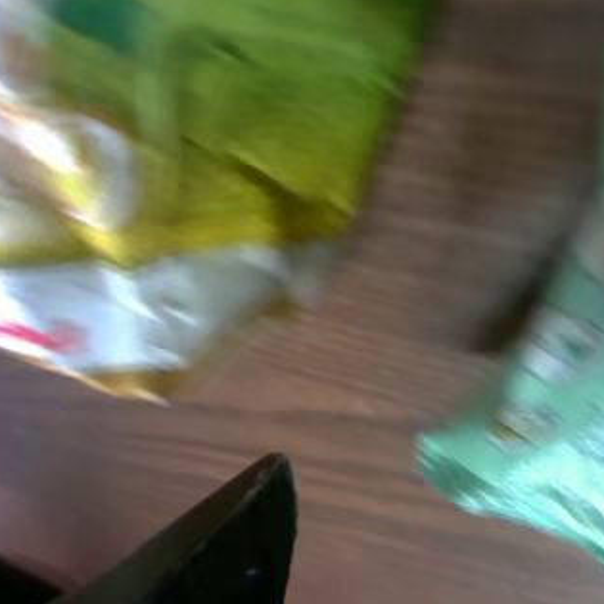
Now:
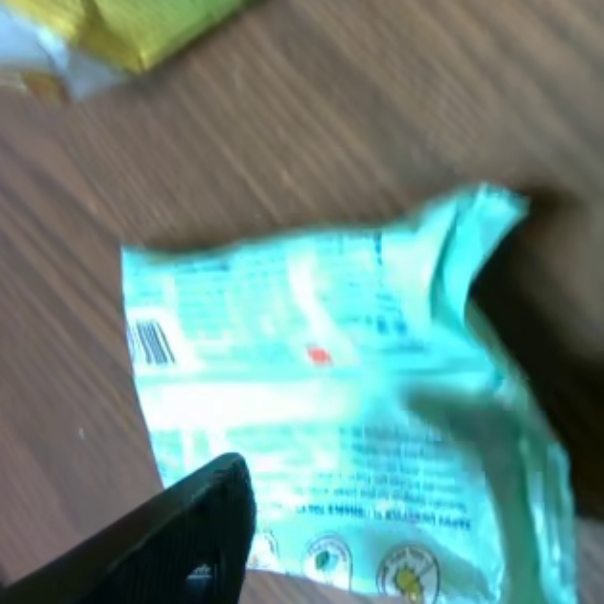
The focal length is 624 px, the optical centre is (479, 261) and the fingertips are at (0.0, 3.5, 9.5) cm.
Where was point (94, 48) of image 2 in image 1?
[301, 231]
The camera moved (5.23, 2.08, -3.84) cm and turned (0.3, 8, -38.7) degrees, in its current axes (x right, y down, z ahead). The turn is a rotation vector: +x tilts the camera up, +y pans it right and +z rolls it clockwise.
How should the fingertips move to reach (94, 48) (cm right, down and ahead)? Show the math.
In image 1: (301, 231)
Lens distortion: small
With the camera's turn undone = (301, 231) rotated by (-0.3, -8, 38.7) degrees = (270, 94)
Parallax in x = 270 − 94 = 176 px
Pixels from centre = 270 − 479 = -209 px
Depth = (focal length × move right − pixels from centre × move ahead) / parallax = (624 × 5.23 − (-209) × (-3.84)) / 176 = (3263.52 − 802.56) / 176 = 2460.96 / 176 = 14.0 cm
Right of the camera = (x − centre x) × depth / focal length = (94 − 479) × 14.0 / 624 = -8.6 cm
Down from the camera = (y − centre y) × depth / focal length = (48 − 261) × 14.0 / 624 = -4.8 cm
From the fingertips = (right, down, depth) − fingertips = (-8.6, -4.8, 14.0) − (0.0, 3.5, 9.5) = (-8.6, -8.3, 4.5) cm
Would the fingertips close on that exact spot? no
